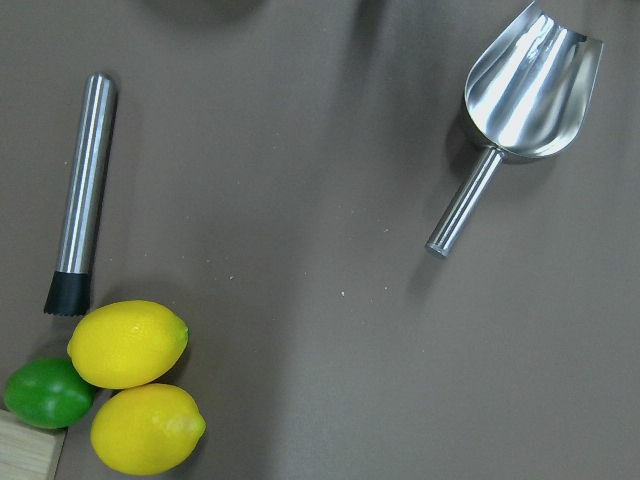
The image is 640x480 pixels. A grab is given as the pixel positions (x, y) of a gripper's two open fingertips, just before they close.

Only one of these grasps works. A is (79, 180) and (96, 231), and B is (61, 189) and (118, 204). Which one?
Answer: B

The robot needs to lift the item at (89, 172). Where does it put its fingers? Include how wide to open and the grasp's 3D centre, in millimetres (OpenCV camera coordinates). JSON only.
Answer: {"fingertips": [[64, 192], [115, 197]], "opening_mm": 46, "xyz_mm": [-200, -38, 401]}

